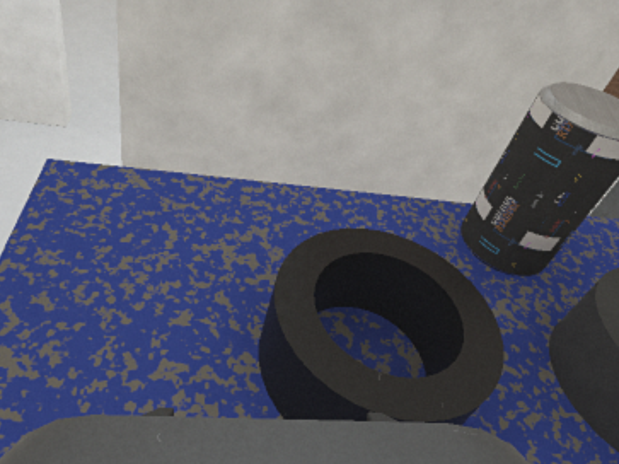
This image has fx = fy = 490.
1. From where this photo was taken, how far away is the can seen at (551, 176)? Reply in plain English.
Approximately 30.5 centimeters.
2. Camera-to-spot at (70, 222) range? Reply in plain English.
Roughly 29.8 centimeters from the viewpoint.
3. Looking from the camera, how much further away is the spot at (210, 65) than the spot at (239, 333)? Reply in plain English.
Roughly 39.8 centimeters farther from the camera.
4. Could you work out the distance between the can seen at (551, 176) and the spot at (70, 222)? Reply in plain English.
The distance is about 29.9 centimeters.
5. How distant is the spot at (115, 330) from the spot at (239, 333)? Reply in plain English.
6.6 centimeters
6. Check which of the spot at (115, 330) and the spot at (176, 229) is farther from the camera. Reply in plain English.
the spot at (176, 229)
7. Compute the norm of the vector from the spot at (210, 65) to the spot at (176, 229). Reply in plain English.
They're about 42.3 centimeters apart.
